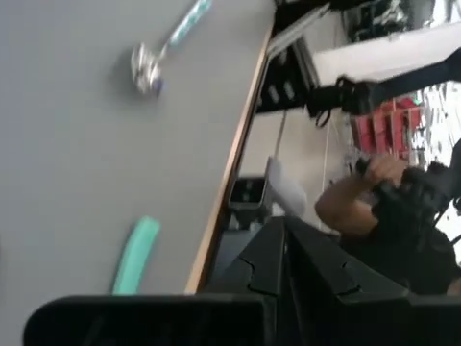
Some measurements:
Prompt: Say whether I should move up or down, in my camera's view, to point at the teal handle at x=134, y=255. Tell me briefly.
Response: Down.

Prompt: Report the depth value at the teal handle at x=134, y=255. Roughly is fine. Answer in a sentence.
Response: That's 238 millimetres.

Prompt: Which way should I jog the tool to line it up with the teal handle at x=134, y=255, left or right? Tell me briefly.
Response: My answer: left.

